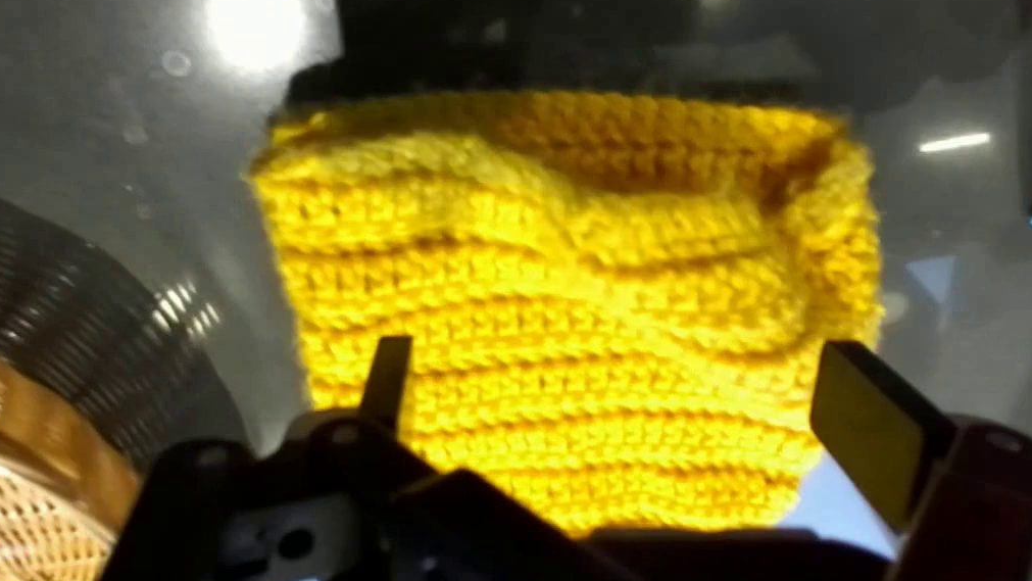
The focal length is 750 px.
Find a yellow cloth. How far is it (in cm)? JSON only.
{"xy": [612, 244], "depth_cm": 16.5}
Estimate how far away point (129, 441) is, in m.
0.251
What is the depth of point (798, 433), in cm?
22.2
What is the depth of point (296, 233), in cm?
17.8
